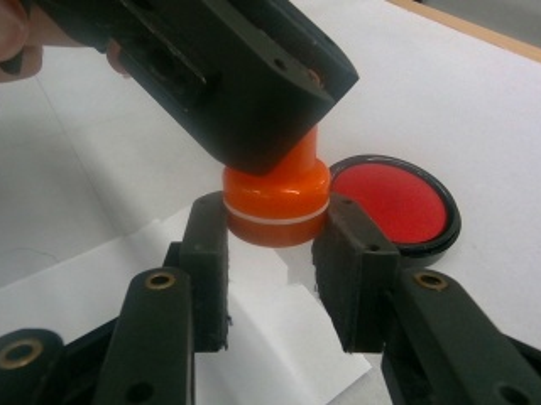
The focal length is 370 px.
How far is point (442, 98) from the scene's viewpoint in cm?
28.7

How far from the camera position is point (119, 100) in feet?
0.807

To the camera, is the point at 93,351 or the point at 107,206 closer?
the point at 93,351

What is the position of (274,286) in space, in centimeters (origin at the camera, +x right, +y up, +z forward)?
(0.2, -3.5, 15.5)

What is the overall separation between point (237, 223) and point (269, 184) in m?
0.012

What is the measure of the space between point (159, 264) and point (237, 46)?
0.114 meters

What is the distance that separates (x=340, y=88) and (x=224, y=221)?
1.63 inches

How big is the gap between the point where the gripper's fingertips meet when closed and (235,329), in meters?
0.054

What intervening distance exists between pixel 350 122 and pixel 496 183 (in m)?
0.093

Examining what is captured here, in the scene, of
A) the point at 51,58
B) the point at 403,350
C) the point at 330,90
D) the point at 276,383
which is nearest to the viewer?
the point at 403,350

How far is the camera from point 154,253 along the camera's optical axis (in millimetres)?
162

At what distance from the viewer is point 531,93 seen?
30.5 centimetres

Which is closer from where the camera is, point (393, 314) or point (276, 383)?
point (393, 314)

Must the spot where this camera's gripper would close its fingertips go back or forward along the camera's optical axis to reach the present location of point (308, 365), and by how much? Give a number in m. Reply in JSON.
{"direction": "forward", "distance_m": 0.023}

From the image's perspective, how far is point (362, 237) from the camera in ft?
0.252

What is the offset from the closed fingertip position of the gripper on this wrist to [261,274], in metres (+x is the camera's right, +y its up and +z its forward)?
(-0.003, -0.024, 0.045)

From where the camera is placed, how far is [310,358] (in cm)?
13.7

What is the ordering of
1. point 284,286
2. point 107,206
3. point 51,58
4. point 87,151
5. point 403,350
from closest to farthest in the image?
point 403,350, point 284,286, point 107,206, point 87,151, point 51,58

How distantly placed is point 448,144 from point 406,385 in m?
0.214

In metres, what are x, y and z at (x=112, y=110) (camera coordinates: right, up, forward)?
(-0.105, 0.062, 0.237)

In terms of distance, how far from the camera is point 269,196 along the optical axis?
0.079m

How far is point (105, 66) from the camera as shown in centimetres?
27.5

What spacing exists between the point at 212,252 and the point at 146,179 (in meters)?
0.139

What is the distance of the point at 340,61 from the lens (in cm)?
8.8

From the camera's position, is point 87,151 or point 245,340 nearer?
point 245,340

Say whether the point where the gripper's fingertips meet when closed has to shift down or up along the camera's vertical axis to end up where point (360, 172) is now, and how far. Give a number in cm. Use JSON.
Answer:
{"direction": "up", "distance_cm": 2.2}

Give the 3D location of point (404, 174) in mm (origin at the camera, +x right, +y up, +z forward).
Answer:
(71, 15, 201)
